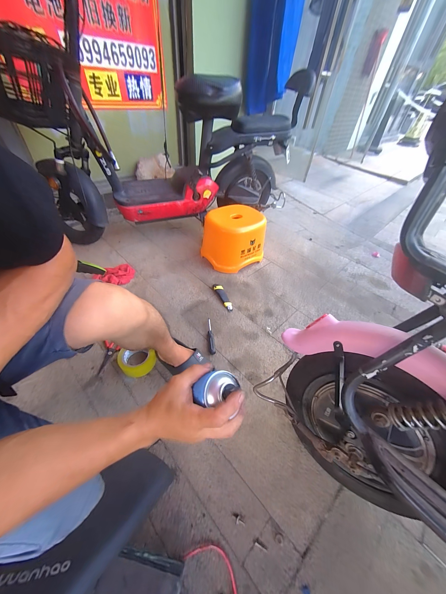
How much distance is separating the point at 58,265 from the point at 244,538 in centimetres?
63.2

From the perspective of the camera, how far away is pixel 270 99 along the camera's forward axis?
5.095 feet

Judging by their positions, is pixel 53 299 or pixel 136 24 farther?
pixel 136 24

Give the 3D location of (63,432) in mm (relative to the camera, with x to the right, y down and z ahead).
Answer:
(-196, 167, 263)

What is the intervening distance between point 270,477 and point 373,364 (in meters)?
0.40

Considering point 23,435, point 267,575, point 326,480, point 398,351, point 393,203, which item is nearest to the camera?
point 23,435

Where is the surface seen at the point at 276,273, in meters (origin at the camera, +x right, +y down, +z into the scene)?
(0.273, -0.120, 1.097)

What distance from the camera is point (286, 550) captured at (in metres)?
0.45

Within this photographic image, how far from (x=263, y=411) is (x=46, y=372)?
0.68 m

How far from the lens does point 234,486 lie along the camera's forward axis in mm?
511

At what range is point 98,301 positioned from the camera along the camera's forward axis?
32.6cm

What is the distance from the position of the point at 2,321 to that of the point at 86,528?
40.0cm

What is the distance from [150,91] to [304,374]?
5.376 ft

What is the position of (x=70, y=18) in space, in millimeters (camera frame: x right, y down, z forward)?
(-484, -888, 683)

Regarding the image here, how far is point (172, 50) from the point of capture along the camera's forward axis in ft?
3.81

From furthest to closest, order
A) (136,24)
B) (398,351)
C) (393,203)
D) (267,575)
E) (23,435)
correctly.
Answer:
(393,203) → (136,24) → (267,575) → (398,351) → (23,435)

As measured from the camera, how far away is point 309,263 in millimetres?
1183

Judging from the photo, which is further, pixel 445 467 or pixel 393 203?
pixel 393 203

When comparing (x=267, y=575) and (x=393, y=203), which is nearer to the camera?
(x=267, y=575)

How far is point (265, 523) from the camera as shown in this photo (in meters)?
0.47

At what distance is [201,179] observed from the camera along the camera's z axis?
1.09 m

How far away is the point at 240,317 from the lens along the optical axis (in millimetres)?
879

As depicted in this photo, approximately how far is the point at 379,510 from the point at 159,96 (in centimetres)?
196.1
